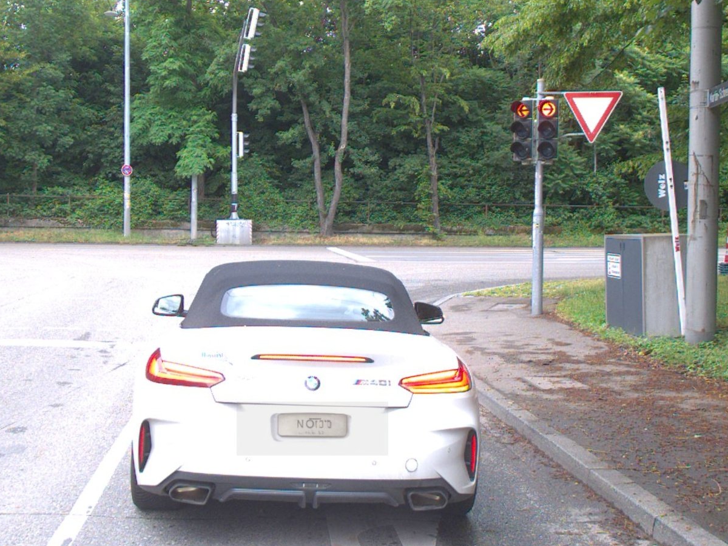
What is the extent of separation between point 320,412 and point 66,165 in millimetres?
40938

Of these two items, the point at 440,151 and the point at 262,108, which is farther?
the point at 440,151

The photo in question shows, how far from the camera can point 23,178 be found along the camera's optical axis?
4188 cm

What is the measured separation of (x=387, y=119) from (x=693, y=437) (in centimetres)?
3749

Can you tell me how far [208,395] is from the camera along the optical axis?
4.61 metres

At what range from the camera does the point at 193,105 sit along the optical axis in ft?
133

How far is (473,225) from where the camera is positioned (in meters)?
41.6

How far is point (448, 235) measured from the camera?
134ft

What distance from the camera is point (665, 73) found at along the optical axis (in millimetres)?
42851

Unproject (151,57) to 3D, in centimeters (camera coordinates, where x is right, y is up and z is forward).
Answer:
(-856, 832, 3887)

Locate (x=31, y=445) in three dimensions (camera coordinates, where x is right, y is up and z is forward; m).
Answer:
(-2.30, -1.14, 6.66)

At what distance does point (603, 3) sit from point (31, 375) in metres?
11.4

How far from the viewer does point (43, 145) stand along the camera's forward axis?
42255 mm

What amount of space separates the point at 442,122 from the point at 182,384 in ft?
126

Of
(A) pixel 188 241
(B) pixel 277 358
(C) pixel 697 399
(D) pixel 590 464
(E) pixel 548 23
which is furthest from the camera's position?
(A) pixel 188 241

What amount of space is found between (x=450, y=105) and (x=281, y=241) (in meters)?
9.61

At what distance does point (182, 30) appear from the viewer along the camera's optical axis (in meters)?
40.0

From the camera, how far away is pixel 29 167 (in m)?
41.8

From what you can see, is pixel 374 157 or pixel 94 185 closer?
pixel 374 157

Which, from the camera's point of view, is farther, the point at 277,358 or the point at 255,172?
the point at 255,172

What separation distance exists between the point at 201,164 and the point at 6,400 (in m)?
30.8

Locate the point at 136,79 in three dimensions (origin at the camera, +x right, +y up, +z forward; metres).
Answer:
(-10.32, 8.39, 43.62)

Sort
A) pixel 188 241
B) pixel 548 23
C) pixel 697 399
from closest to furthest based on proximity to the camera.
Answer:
1. pixel 697 399
2. pixel 548 23
3. pixel 188 241
